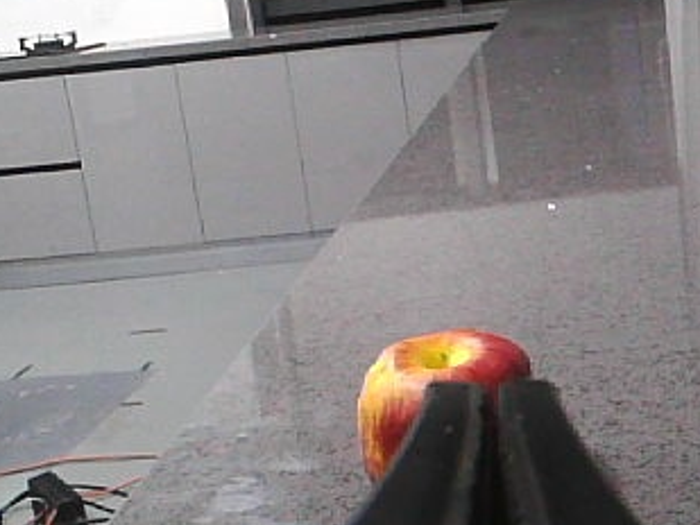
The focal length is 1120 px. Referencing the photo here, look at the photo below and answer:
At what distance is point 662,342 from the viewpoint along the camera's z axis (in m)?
0.582

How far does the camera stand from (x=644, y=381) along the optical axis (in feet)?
1.764

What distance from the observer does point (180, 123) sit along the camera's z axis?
13.558ft

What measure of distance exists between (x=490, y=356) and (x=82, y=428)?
265.8cm

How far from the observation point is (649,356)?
22.24 inches

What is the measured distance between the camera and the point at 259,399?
601 millimetres

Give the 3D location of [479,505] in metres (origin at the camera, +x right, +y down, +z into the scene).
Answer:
(0.011, 0.021, 0.098)

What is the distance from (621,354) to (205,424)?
0.214 m

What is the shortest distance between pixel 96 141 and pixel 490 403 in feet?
13.875

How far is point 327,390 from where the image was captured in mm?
595

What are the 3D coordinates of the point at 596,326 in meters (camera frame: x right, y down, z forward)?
(0.138, 0.037, 0.621)

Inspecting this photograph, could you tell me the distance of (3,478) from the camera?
2744 mm

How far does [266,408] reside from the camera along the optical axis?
0.585 metres

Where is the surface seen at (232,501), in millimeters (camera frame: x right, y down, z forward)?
(-48, 100, 488)

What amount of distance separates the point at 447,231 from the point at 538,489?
791 mm

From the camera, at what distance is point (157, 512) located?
1.610ft
